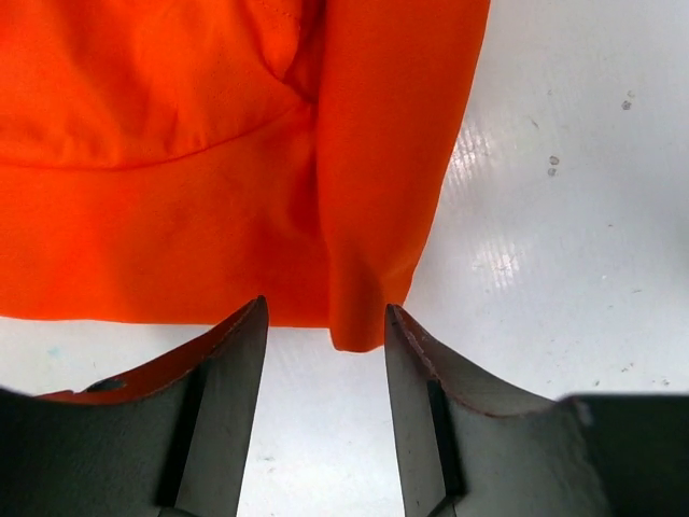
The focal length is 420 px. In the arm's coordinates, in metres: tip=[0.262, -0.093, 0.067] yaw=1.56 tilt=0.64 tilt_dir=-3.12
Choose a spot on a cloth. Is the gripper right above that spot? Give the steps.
Cloth: pixel (207, 155)
Going straight down, the gripper lands at: (332, 280)
Offset right in the picture ≈ -0.059 m
Offset up in the picture ≈ 0.053 m
Picture right, in the arm's axes = (cos(yaw), sin(yaw)) = (cos(1.56), sin(1.56)) = (0.011, 1.000)
Picture up, in the arm's axes = (-sin(yaw), cos(yaw)) = (-1.000, 0.011)
Move = offset right × picture right + offset up × picture up = -0.059 × (0.011, 1.000) + 0.053 × (-1.000, 0.011) = (-0.054, -0.058) m
New position = tip + move = (0.262, -0.093) + (-0.054, -0.058) = (0.208, -0.151) m
Length of the move = √((-0.054)² + (-0.058)²) = 0.079 m
Lined up (within 0.02 m)? 0.079 ≥ 0.02, so no
